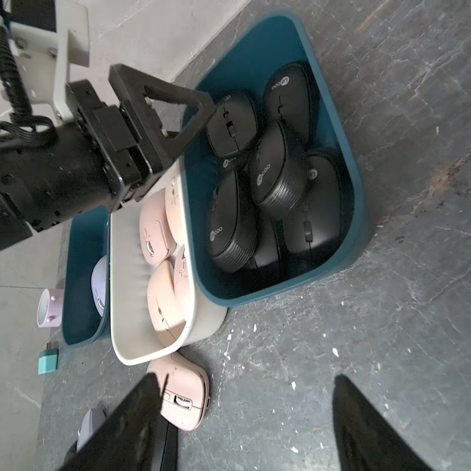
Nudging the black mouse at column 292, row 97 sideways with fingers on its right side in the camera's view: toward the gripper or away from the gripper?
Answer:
toward the gripper
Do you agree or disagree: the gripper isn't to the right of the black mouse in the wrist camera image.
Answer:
agree
